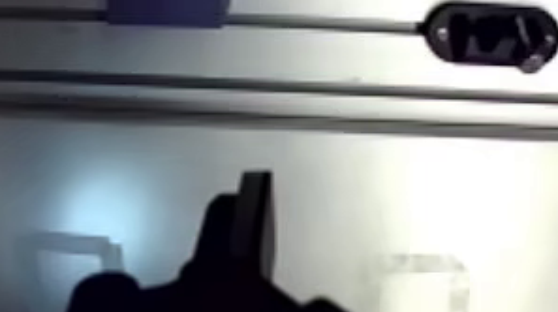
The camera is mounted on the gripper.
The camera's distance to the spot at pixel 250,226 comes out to 140 millimeters.
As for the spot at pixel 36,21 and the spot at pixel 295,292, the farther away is the spot at pixel 295,292.
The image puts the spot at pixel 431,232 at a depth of 579 millimeters.
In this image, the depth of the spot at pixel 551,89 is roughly 534 millimeters.
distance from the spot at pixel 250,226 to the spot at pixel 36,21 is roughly 435 millimeters
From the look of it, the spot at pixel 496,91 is 535 millimeters from the camera.
